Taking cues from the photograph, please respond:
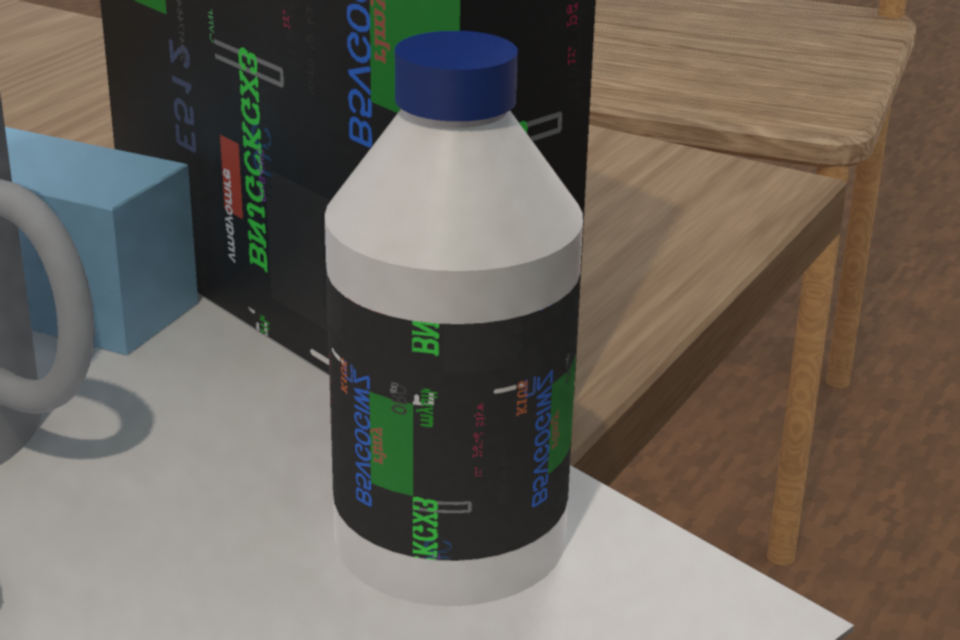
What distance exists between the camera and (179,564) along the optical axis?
0.436 m

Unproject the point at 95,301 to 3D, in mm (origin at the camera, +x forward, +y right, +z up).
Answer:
(533, -131, 6)

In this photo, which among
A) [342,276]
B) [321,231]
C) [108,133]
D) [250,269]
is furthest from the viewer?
[108,133]

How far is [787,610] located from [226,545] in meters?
0.157

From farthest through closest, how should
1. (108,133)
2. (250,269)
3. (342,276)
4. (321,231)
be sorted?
1. (108,133)
2. (250,269)
3. (321,231)
4. (342,276)

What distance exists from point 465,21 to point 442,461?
11.9 centimetres

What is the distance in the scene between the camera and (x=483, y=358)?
0.387 meters

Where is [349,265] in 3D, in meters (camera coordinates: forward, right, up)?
(0.387, -0.032, 0.013)

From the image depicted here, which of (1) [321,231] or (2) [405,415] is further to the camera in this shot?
(1) [321,231]

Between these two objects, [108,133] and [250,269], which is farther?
[108,133]

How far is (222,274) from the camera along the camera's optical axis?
0.562 metres

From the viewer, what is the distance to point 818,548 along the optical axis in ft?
5.283

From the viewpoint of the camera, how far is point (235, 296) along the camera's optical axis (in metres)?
0.560

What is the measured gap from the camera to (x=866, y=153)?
1387mm

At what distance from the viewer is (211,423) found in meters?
0.501

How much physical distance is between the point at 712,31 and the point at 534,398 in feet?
4.239

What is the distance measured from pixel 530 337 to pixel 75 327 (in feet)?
0.442

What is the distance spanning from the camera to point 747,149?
4.579 ft

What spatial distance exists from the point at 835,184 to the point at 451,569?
0.342 metres

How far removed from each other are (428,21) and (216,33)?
0.364ft

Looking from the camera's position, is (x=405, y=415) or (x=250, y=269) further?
(x=250, y=269)

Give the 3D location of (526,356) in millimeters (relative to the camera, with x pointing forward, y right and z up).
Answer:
(392, 12, -9)

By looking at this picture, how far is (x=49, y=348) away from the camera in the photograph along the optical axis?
54.2 cm
